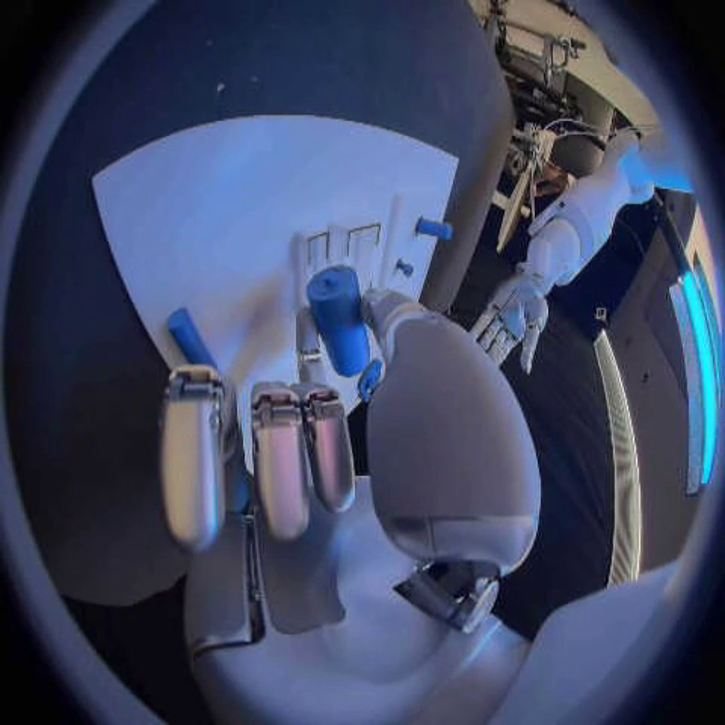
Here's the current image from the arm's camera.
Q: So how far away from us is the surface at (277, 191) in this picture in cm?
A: 10.6
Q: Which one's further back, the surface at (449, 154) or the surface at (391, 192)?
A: surface at (449, 154)
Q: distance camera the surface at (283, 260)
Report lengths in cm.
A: 13.7
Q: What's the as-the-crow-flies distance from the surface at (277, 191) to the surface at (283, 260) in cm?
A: 4.1
